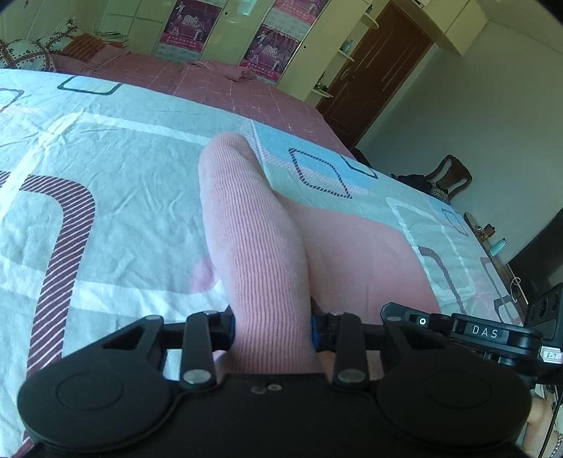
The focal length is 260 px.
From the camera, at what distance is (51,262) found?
135 mm

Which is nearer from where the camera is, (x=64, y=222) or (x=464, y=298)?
(x=64, y=222)

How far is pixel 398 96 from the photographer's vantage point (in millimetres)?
2784

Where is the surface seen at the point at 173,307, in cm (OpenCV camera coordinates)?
(-7.0, 4.6, 16.7)

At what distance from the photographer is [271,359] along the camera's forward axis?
10.7cm

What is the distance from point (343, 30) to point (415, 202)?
2.135 metres

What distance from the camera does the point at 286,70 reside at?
201.6 cm

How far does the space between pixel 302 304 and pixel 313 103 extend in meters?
2.904

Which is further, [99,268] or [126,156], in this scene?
[126,156]

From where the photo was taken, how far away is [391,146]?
2874 millimetres

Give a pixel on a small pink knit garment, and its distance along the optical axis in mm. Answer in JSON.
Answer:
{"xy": [257, 240], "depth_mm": 144}

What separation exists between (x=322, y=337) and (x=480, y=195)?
2.547 m

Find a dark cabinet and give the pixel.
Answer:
[535,261]

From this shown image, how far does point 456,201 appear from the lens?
2.037 meters

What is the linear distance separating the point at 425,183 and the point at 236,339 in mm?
2377

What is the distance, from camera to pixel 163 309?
16.2cm

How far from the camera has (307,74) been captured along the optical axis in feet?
6.804

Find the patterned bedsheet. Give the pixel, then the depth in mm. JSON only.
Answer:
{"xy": [106, 176], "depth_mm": 207}

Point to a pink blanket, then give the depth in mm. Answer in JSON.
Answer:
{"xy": [211, 81], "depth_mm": 1180}

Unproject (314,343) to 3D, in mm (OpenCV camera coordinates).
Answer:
(18, 49, 115)

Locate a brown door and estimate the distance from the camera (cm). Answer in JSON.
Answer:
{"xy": [380, 60], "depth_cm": 239.8}

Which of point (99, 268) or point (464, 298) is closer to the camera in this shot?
point (99, 268)

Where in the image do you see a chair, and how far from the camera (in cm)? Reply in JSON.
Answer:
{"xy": [450, 176], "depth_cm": 204.1}
